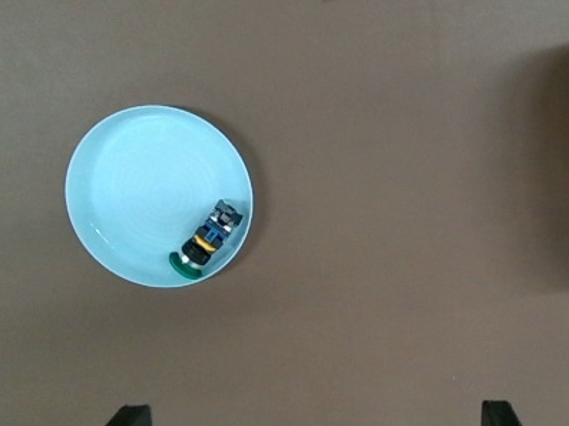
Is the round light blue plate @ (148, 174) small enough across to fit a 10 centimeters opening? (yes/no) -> no
